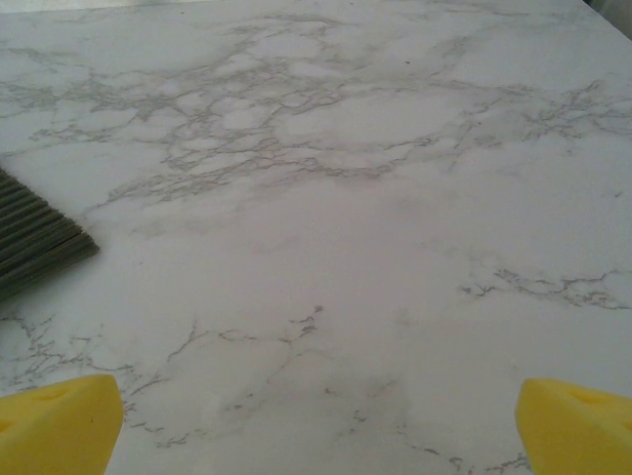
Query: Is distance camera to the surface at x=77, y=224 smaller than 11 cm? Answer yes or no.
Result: no
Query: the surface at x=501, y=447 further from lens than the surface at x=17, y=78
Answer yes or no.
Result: no
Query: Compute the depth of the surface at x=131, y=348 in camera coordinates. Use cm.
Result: 16.6 cm
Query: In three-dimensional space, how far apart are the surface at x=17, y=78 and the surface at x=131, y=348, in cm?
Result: 26.6 cm
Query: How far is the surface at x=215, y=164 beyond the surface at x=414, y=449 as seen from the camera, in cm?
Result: 9.8 cm
